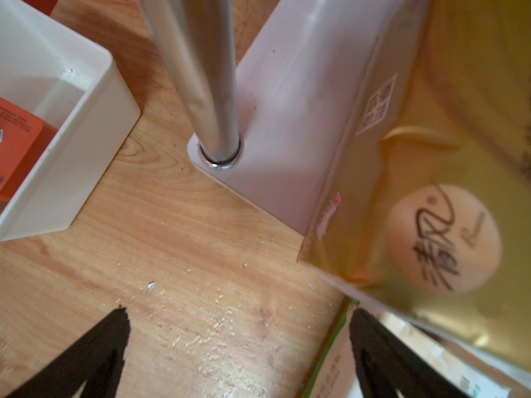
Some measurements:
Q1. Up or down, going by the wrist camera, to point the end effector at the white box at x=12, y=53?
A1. Up.

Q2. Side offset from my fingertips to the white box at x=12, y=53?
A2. 184 millimetres to the left.

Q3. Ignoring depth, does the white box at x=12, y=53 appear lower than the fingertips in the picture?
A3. No.

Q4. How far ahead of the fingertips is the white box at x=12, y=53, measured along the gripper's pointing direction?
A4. Around 149 millimetres.

